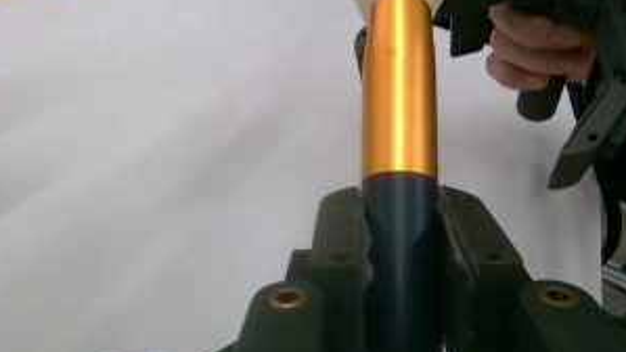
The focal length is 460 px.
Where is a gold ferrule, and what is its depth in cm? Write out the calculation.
Position in the image: (398, 57)
Endpoints: (363, 83), (434, 83)
Apparent size = 434 − 363 = 71 px
Physical size ≈ 1.5 cm
Distance = focal length × physical size ÷ apparent size = 460 × 1.5 ÷ 71 = 9.7 cm
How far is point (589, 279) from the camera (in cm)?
27.5
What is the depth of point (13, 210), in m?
0.218
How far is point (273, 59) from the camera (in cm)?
39.4
